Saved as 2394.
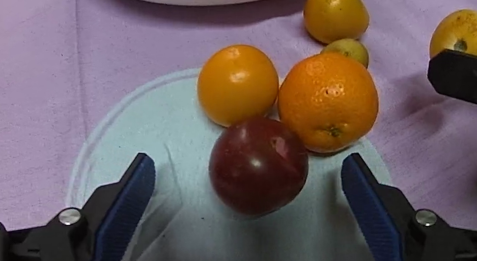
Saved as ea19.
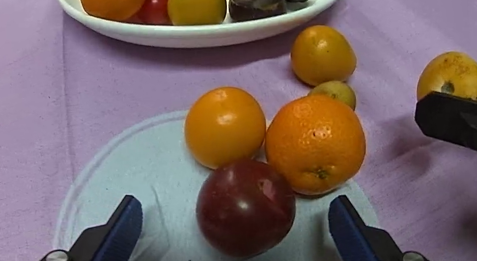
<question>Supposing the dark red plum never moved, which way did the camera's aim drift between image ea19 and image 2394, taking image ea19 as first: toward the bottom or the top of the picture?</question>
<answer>The bottom.</answer>
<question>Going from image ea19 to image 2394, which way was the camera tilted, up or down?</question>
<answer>Down.</answer>
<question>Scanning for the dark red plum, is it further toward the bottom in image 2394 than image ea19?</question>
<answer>No.</answer>
